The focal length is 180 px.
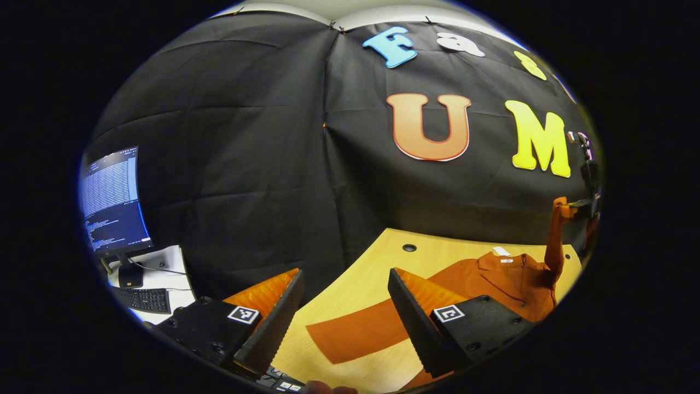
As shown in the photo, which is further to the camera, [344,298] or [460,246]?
[460,246]

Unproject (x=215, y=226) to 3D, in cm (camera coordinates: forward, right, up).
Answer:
(47.9, -46.7, -10.2)

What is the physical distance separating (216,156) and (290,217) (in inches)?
14.86

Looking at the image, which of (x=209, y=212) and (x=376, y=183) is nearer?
(x=209, y=212)

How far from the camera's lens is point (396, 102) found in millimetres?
542

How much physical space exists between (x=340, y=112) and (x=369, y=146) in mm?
213

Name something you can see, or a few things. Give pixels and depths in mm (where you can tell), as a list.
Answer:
- rust-orange knit garment [492, 279]
- pale wooden table [378, 260]: 505 mm

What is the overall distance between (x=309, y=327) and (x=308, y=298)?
1.749ft

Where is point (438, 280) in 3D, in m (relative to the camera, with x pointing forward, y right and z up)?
(0.370, 0.234, -0.237)

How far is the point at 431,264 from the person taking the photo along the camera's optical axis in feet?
1.501

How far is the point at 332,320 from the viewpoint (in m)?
0.280

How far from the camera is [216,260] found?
19.02 inches

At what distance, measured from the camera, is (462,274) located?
0.374 meters

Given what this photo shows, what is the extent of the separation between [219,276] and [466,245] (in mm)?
964

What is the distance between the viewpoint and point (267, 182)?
0.569m

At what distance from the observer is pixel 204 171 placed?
0.427 metres

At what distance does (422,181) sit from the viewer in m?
0.564

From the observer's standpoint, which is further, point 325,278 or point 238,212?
point 325,278
